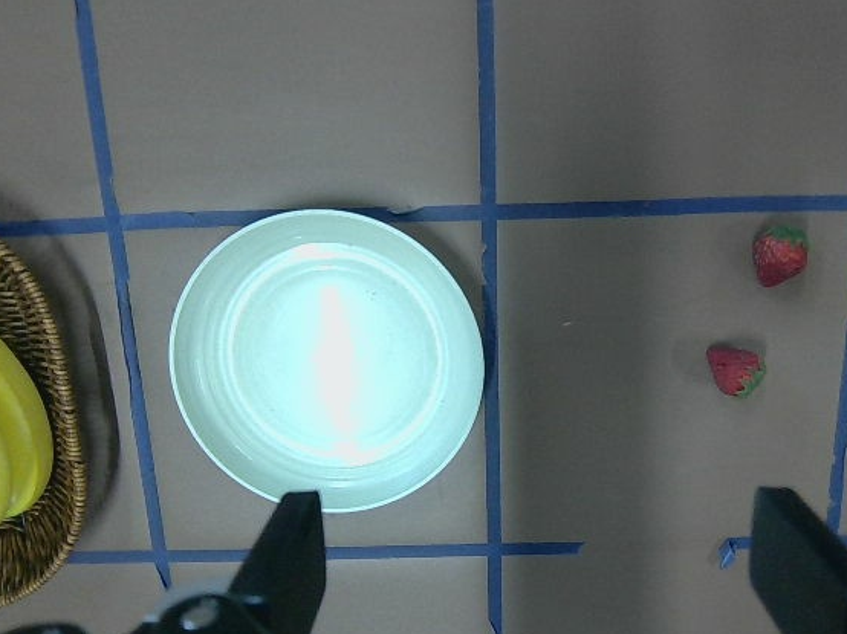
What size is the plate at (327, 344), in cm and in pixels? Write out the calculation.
Real span ≈ 19.6 cm
Opposite edges: (170, 361), (482, 361)
Span in the image = 482 − 170 = 312 px
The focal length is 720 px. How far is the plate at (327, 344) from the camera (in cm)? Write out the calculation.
Depth = focal length × real span ÷ span in the image = 720 × 19.6 ÷ 312 = 45.2 cm
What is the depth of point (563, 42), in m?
0.426
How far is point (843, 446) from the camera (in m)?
0.486
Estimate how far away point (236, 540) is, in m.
0.504
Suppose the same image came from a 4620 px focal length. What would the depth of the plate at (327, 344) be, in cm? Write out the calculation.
Depth = focal length × real span ÷ span in the image = 4620 × 19.6 ÷ 312 = 290.2 cm
